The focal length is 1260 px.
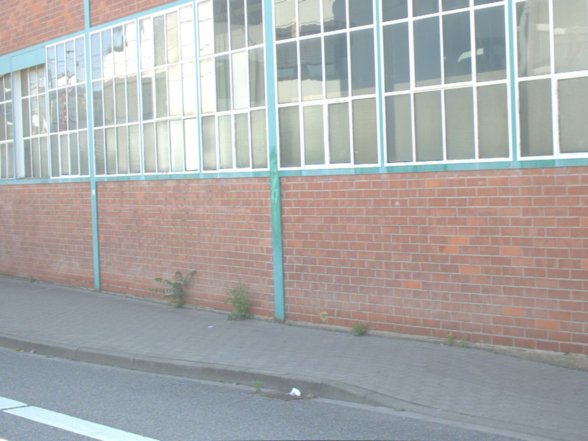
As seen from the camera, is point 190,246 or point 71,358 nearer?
point 71,358

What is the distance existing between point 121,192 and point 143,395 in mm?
7035

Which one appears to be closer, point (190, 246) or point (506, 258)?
point (506, 258)

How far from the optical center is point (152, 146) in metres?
15.7

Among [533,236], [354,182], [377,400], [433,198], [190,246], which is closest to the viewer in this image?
[377,400]

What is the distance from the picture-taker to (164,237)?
51.3ft

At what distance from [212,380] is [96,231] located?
7.23m

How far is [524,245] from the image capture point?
10301 mm

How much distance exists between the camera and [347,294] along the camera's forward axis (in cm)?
1225

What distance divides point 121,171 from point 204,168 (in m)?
1.28

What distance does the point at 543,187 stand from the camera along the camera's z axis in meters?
10.1

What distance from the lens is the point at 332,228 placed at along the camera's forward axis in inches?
486

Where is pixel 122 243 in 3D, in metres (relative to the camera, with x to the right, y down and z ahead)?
(-2.29, 0.31, 16.83)

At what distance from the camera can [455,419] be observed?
868 cm

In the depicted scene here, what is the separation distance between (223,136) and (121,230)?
9.93 feet

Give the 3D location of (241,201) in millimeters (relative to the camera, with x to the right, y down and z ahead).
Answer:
(-577, -200, 13820)

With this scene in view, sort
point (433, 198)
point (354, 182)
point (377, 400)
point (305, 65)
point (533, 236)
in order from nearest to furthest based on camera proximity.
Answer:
1. point (377, 400)
2. point (533, 236)
3. point (433, 198)
4. point (354, 182)
5. point (305, 65)

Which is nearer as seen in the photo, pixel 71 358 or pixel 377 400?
pixel 377 400

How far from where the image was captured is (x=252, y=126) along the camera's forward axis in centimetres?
1332

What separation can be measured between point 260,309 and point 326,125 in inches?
82.6

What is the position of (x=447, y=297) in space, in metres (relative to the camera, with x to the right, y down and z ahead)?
(1.35, 0.67, 11.07)

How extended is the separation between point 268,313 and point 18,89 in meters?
9.33

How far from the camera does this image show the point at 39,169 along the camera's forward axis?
20195 mm
